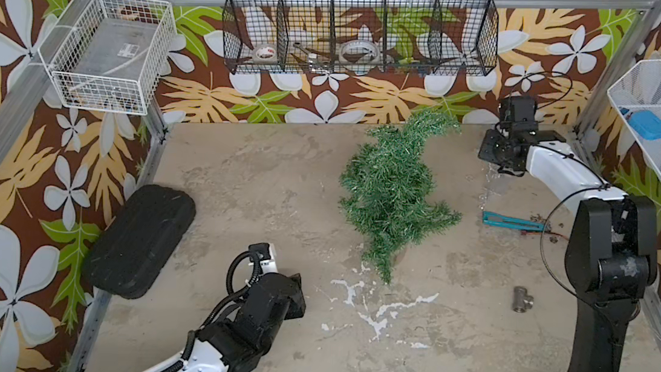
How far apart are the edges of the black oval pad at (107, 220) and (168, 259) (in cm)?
16.4
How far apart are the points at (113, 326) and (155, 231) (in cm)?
20.1
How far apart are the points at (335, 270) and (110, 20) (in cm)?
72.2
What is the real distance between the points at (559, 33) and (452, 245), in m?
0.56
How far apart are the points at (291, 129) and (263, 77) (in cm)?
16.6
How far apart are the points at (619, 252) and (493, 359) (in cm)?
37.9
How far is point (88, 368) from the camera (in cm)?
84.6
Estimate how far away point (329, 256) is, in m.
0.98
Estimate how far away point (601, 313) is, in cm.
59.3
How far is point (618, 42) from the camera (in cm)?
106.5
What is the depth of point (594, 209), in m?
0.57
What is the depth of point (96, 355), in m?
0.87
